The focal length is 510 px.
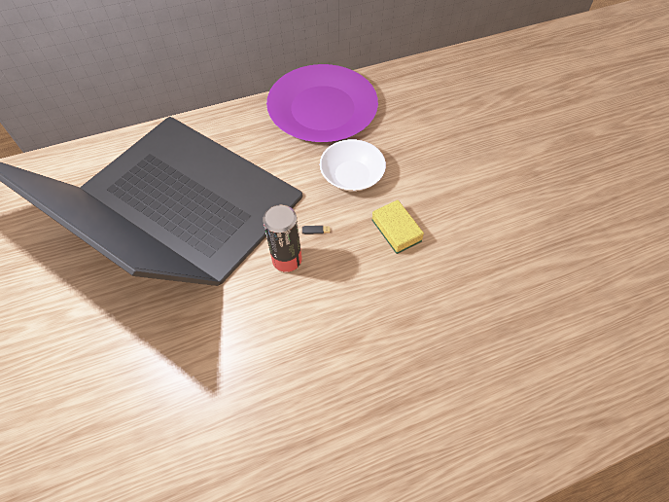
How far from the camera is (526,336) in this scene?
33.15 inches

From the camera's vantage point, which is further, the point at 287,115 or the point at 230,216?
the point at 287,115

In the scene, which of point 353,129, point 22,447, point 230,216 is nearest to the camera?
point 22,447

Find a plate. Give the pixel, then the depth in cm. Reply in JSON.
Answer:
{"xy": [322, 103], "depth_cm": 112.7}

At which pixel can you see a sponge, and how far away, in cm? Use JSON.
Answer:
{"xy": [397, 227], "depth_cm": 92.4}

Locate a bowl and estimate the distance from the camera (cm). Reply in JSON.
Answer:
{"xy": [352, 164], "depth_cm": 103.4}

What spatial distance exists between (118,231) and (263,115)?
0.428 meters

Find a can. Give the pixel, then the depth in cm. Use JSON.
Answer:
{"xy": [283, 237], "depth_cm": 81.3}

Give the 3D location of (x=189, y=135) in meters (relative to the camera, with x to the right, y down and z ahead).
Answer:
(-0.298, -0.237, 1.069)

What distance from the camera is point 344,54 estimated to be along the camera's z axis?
143.1 centimetres

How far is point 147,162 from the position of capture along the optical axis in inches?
40.54

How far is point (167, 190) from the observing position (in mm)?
994

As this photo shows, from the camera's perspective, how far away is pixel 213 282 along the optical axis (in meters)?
0.871

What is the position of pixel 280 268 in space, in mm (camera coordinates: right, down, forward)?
(-93, 31, 900)

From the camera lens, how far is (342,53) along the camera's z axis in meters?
1.426

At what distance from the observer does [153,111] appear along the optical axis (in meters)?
1.362

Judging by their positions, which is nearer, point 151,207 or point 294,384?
point 294,384

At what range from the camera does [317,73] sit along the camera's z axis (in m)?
1.163

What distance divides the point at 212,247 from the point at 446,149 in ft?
1.684

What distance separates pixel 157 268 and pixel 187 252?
17.2 centimetres

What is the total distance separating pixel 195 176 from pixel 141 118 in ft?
1.547
